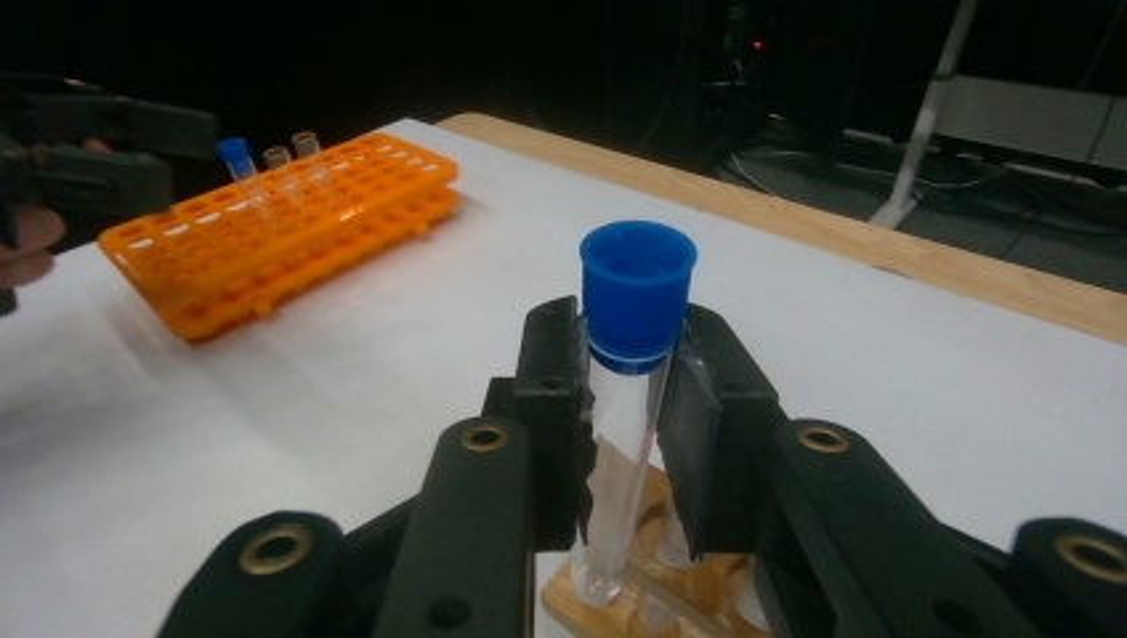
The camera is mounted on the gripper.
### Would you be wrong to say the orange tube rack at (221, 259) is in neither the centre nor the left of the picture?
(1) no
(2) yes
(2) yes

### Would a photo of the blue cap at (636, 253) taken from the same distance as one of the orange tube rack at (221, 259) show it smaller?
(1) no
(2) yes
(2) yes

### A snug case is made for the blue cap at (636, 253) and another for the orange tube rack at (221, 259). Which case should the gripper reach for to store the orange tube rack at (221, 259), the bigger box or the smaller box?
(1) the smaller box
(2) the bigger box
(2) the bigger box

